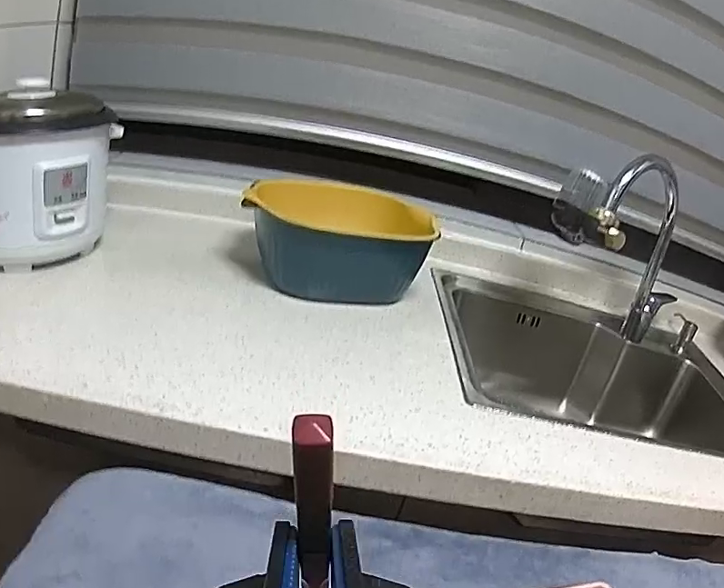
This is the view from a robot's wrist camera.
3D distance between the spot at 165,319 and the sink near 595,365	77.5 centimetres.
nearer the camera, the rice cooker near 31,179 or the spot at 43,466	The spot at 43,466.
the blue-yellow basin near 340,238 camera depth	69.8 centimetres.
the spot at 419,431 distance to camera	53.2 centimetres.
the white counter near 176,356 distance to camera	56.1 centimetres.
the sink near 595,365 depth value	99.6 centimetres.
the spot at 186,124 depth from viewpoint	101.2 centimetres.
